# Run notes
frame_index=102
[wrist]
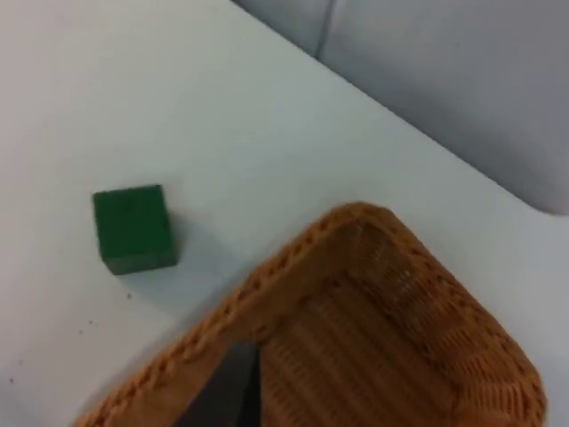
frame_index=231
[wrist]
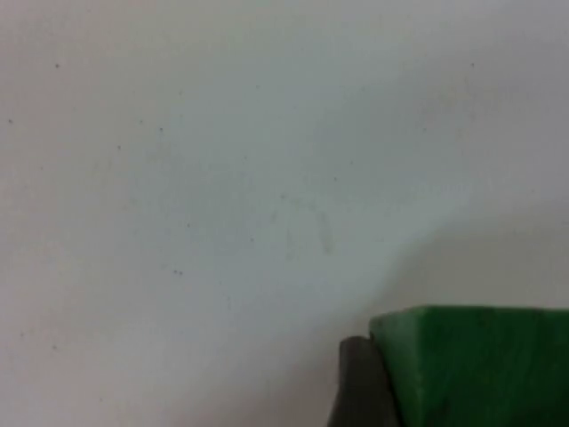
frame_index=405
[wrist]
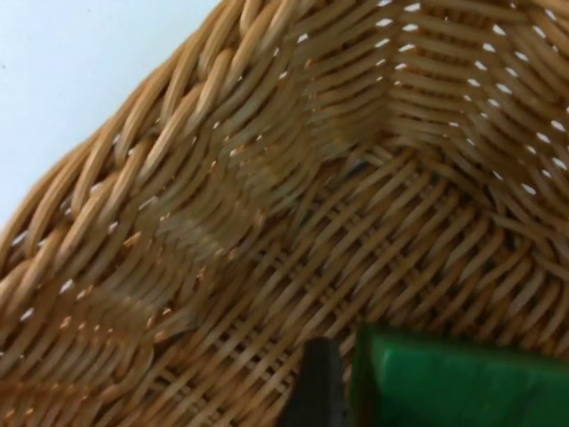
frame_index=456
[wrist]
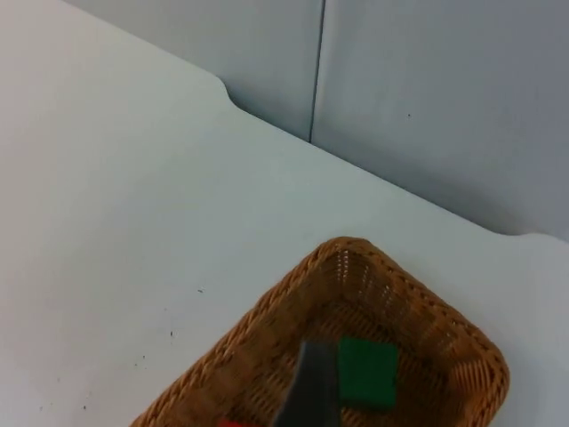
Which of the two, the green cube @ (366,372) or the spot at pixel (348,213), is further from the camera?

That's the spot at pixel (348,213).

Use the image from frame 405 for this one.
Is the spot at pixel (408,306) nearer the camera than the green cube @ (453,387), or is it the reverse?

Should be the green cube @ (453,387).

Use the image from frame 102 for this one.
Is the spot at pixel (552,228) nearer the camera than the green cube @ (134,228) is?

no

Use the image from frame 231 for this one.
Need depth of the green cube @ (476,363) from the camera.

82 millimeters from the camera.

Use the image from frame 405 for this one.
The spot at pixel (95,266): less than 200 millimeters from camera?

yes

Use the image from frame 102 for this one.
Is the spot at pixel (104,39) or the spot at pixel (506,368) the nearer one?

The nearer one is the spot at pixel (506,368).

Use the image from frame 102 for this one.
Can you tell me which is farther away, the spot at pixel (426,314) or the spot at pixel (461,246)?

The spot at pixel (461,246) is more distant.

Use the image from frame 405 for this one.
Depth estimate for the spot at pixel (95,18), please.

Roughly 181 millimeters from the viewpoint.

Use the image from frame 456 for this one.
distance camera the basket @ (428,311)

Its depth is about 470 millimeters.

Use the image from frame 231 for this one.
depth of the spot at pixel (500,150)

140 millimeters, roughly.

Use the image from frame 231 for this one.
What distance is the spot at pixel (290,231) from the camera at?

The camera is 136 millimeters from the spot at pixel (290,231).

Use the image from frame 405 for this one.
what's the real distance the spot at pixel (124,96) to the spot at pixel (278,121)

~72 millimeters

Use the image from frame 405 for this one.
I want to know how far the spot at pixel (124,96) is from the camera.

Depth: 178 millimeters.

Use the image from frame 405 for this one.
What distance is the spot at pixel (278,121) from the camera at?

It's about 129 millimeters away.

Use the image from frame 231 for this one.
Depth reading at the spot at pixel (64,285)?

Estimated at 134 millimeters.

